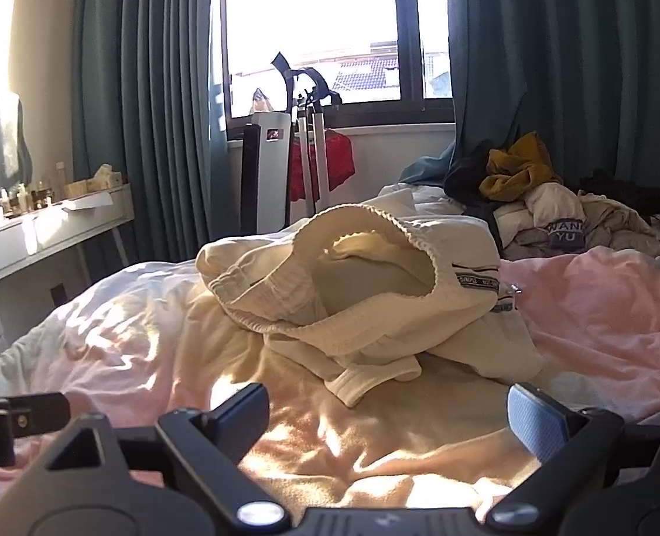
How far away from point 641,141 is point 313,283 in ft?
5.119

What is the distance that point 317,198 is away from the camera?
1.593m

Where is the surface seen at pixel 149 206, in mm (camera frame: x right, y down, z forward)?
(-828, -283, 1859)

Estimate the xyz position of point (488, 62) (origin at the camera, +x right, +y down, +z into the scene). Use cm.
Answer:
(52.9, -72.9, 132.8)

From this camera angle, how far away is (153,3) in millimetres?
1592

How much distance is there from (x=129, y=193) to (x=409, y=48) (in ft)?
4.424

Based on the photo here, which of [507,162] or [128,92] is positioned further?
[128,92]

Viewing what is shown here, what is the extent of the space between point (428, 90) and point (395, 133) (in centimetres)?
26.3

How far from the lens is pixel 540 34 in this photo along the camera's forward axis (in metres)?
1.291

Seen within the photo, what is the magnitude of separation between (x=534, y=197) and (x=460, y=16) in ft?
2.372

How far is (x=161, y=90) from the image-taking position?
170.3 centimetres

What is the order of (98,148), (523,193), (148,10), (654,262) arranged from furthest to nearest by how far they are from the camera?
(98,148)
(148,10)
(523,193)
(654,262)

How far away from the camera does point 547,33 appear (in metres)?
1.285

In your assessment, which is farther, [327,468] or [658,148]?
[658,148]

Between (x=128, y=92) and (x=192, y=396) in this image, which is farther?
(x=128, y=92)

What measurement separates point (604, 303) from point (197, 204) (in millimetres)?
1646

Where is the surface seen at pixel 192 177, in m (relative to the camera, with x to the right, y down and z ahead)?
(-0.590, -0.383, 1.765)

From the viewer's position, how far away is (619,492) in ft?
0.160

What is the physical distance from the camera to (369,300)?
40.5 cm

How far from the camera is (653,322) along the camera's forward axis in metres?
0.413

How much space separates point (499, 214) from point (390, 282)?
0.808 m

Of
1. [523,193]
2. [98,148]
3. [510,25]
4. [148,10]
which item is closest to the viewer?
[523,193]

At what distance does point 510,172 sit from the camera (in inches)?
47.11
